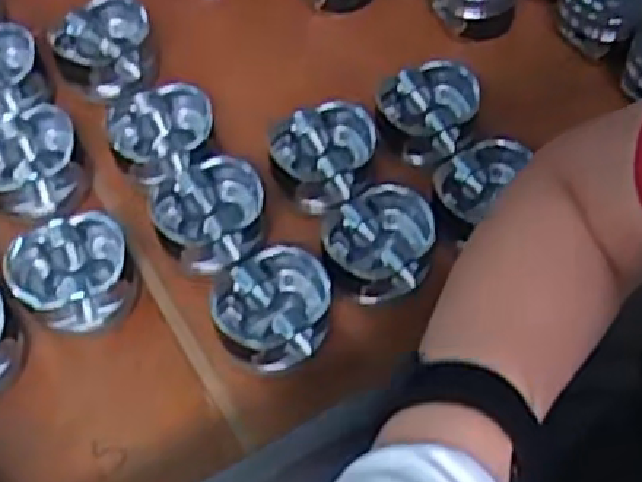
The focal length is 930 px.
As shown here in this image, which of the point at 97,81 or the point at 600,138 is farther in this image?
the point at 97,81

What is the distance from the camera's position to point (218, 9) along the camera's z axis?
2.918 feet

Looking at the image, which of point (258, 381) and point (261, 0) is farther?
point (261, 0)

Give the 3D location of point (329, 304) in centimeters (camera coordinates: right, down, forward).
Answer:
(0.6, 4.5, 65.9)

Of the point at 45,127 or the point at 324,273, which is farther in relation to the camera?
the point at 45,127

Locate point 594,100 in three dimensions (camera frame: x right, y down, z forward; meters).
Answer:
(0.246, -0.127, 0.825)

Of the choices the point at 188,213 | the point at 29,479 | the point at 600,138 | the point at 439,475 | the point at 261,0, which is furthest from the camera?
the point at 261,0

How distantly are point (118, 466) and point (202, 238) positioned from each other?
17.2 cm

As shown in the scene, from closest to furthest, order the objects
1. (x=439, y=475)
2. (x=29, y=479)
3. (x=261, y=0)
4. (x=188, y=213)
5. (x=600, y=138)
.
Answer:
(x=439, y=475)
(x=600, y=138)
(x=29, y=479)
(x=188, y=213)
(x=261, y=0)

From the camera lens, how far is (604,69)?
0.831 metres

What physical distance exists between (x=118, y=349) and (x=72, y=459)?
8.6 centimetres

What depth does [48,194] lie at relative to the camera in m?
0.738

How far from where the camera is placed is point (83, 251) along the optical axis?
701 mm

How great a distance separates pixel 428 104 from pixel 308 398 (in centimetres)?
27.6

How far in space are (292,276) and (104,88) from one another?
0.809ft

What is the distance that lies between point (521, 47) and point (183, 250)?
0.420 metres

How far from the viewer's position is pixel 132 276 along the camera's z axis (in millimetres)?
709

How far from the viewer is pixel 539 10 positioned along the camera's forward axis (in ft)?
2.926

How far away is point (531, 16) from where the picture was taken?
2.928 feet

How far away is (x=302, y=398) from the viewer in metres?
0.669

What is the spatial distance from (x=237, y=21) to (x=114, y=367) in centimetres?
36.2

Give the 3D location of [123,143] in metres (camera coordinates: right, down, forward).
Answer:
(-0.159, -0.078, 0.763)

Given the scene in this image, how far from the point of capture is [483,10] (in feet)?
2.709
